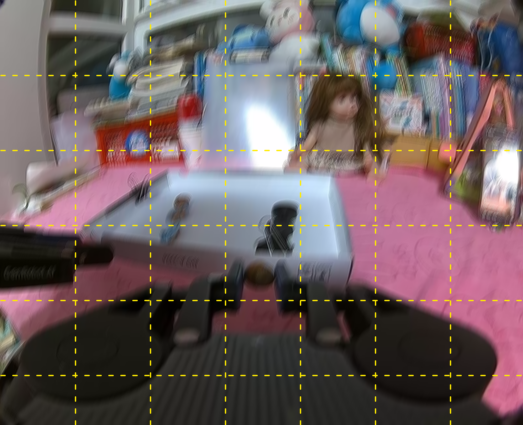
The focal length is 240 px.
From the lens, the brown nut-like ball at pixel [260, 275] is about 133 mm away.
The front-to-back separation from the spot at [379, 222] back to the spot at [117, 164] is 417 mm.
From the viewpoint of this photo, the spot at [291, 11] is 526 mm away.
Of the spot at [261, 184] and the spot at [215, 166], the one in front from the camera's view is the spot at [261, 184].
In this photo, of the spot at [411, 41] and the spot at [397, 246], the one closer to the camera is the spot at [397, 246].
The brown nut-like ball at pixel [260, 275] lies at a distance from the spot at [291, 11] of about 724 mm.
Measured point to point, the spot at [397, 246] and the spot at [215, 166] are 428 mm apart.
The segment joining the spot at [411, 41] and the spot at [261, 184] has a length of 635 mm.
